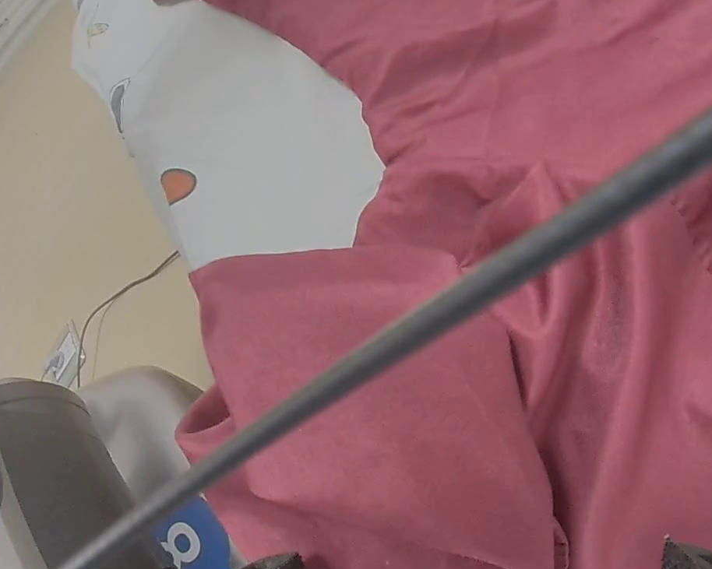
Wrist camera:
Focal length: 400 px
The z-distance from the camera to the point at (x=534, y=426) is 10 cm.
The z-distance from the camera to the point at (x=509, y=153) is 13 cm.
The z-distance from the camera to the point at (x=523, y=116) is 14 cm.
The z-distance from the camera to the point at (x=561, y=280) is 10 cm.
The z-distance from the camera to the point at (x=307, y=459) is 8 cm.
The z-distance from the camera to the point at (x=428, y=130) is 16 cm.
